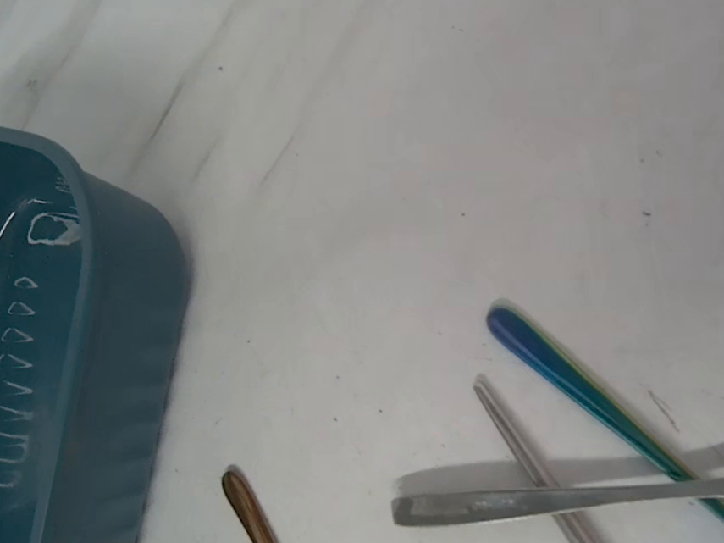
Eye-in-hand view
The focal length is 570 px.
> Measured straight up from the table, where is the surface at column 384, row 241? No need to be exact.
0 centimetres
